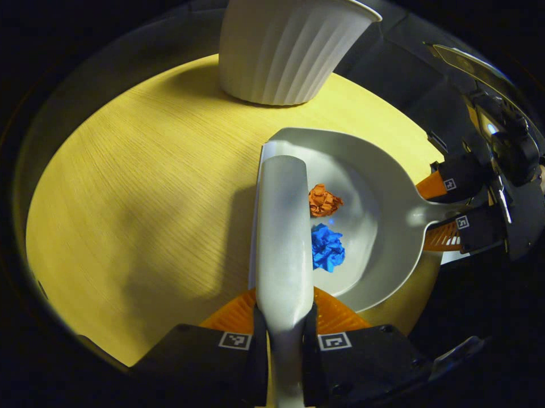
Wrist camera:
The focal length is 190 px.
Of the small grey broom near (282, 226) and the blue scrap near (326, 248), is the latter farther from the camera? (Y/N)
=> Y
If I'm looking through this camera, how far away is the orange scrap near (322, 201)? Roughly is fine. Reply in plain English.
=> Estimated at 18 centimeters.
is the spot at pixel (363, 215) nearer to camera compared to the spot at pixel (329, 296)
(Y/N)
=> N
Guess how far the spot at pixel (263, 250) is from the lens. Roughly is fine. Reply in plain English.
=> I'd say 11 centimeters.
